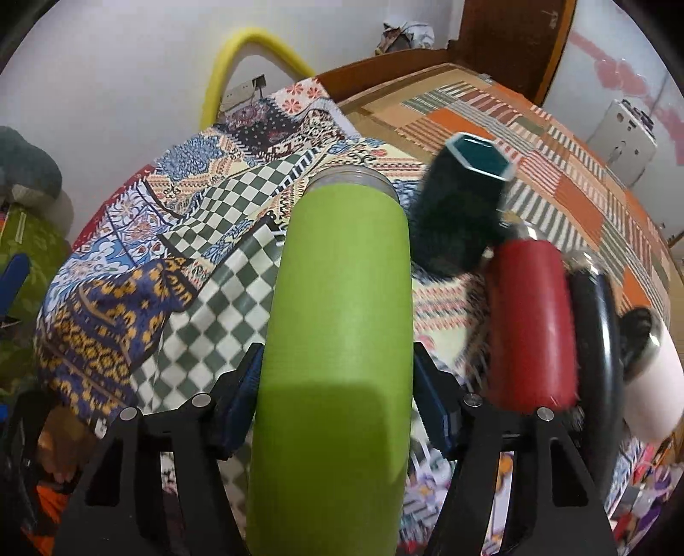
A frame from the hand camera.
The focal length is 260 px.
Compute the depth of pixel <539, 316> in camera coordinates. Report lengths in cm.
Maybe 11.4 centimeters.
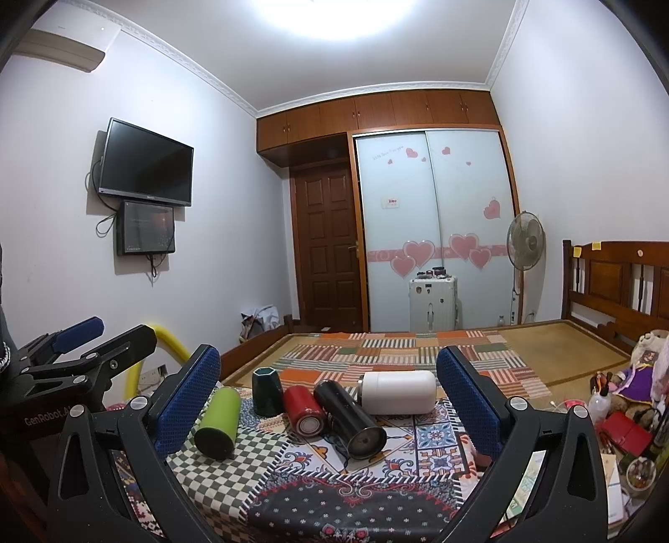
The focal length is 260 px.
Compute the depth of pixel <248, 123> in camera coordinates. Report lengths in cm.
Maybe 228.3 centimeters.
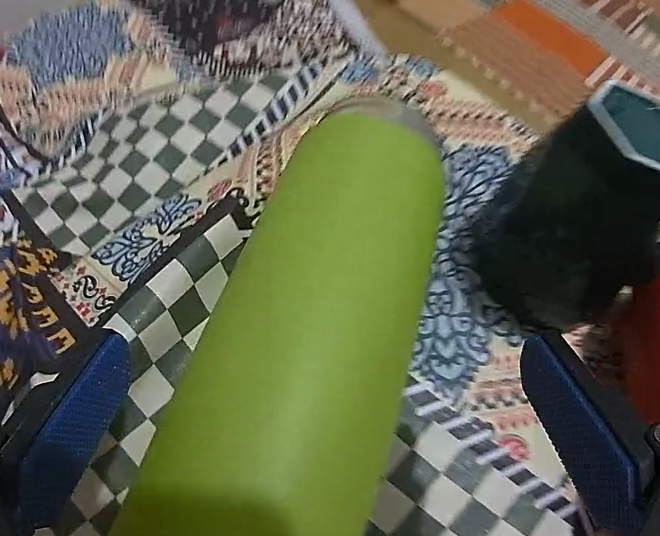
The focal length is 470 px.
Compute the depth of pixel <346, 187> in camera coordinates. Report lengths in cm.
Maybe 13.6 centimeters.
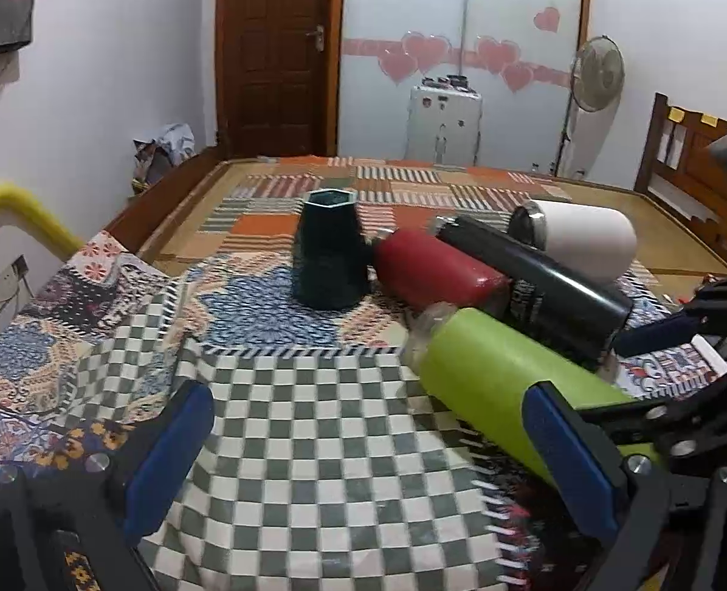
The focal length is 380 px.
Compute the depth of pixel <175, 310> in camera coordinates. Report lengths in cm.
Maybe 33.3 centimeters.
